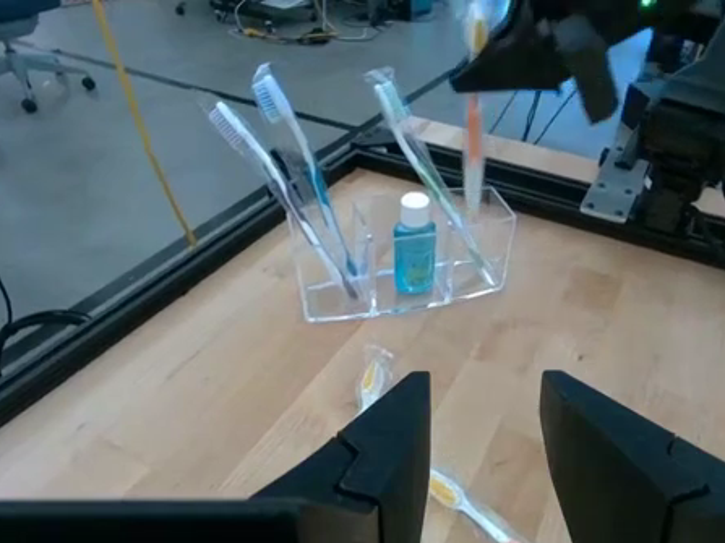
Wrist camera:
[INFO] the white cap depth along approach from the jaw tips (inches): 12.7
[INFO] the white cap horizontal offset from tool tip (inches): left by 1.1
